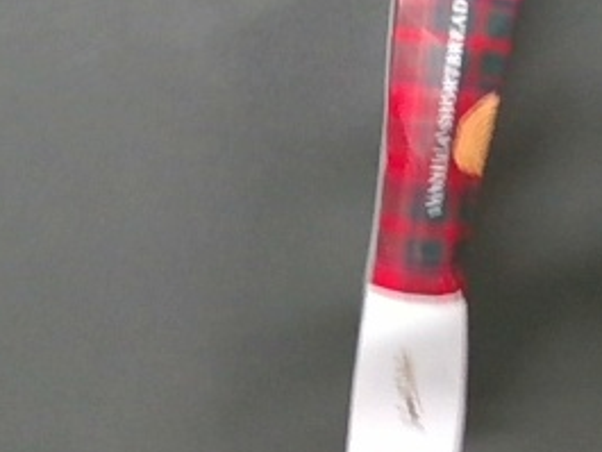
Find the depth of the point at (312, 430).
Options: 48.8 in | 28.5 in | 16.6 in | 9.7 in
16.6 in
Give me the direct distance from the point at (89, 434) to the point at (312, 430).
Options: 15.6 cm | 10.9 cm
10.9 cm
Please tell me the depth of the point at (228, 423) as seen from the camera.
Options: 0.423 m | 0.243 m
0.423 m
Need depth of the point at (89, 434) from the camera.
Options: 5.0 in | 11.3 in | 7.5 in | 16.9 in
16.9 in
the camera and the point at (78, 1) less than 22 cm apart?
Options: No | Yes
No
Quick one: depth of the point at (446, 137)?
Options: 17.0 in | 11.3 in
11.3 in
